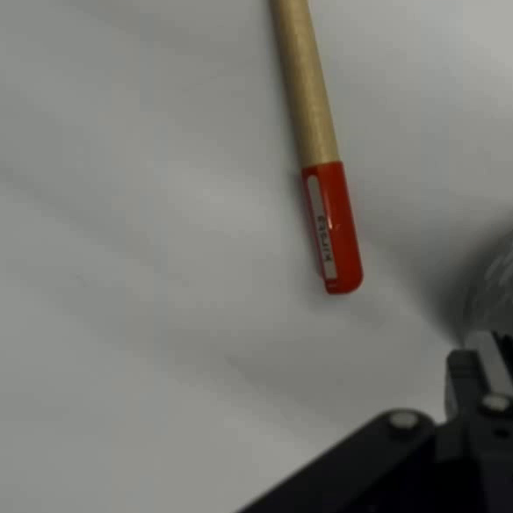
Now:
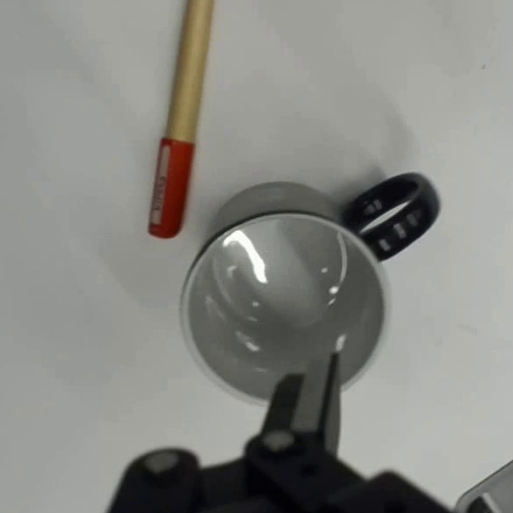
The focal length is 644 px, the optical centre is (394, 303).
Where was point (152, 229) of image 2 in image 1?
[330, 286]
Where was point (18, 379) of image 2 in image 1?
out of view
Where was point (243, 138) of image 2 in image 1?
[395, 131]
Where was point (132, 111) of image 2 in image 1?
[255, 153]
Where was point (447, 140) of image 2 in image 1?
out of view
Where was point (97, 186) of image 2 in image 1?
[247, 262]
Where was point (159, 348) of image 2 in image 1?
hidden
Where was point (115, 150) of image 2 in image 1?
[253, 210]
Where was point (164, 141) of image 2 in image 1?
[305, 172]
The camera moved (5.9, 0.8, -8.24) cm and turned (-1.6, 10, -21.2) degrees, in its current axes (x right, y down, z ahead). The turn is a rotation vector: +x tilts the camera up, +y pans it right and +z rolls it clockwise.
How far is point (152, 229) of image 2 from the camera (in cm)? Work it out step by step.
Same point in image 1: (330, 286)
Lens distortion: small
Without the rotation = (330, 286) rotated by (1.6, -10, 21.2) degrees = (230, 224)
Shift in x = 230 - 152 = 78 px
Pixels from centre = 230 - 394 = -164 px
Depth = (focal length · move right - pixels from centre · move ahead) / shift = (644 · 5.9 - (-164) · (-8.24)) / 78 = (3799.6 - 1351.36) / 78 = 2448.24 / 78 = 31.4 cm
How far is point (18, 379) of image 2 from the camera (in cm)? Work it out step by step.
Same point in image 1: out of view, so can't triangulate
Estimated depth ≈ 33.5 cm
